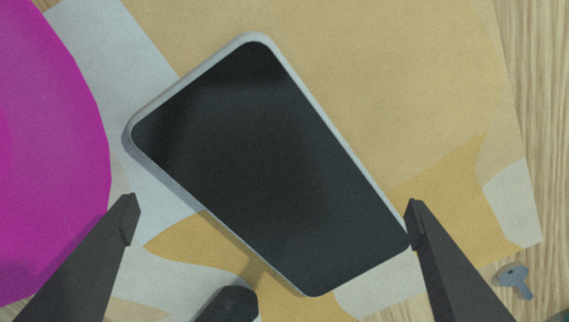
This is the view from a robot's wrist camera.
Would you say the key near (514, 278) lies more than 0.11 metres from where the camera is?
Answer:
Yes
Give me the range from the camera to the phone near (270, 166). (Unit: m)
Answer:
0.194
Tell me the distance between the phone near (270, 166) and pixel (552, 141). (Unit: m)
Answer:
0.152
